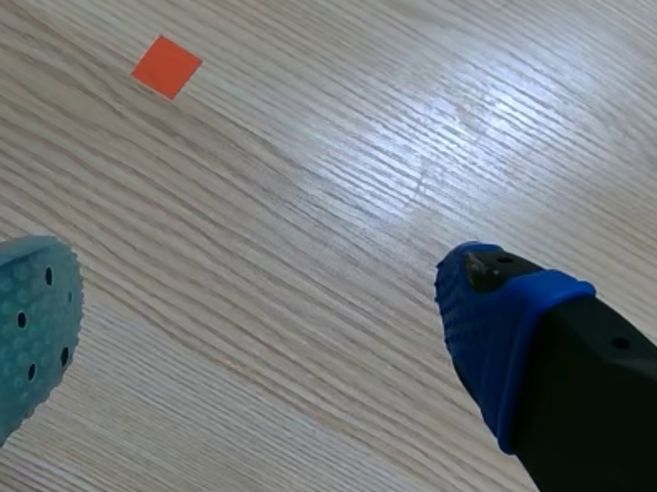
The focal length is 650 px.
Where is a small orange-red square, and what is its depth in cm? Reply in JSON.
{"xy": [167, 67], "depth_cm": 25.4}
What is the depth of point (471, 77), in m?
0.273
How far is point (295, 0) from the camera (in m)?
0.269
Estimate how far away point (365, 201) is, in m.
0.258
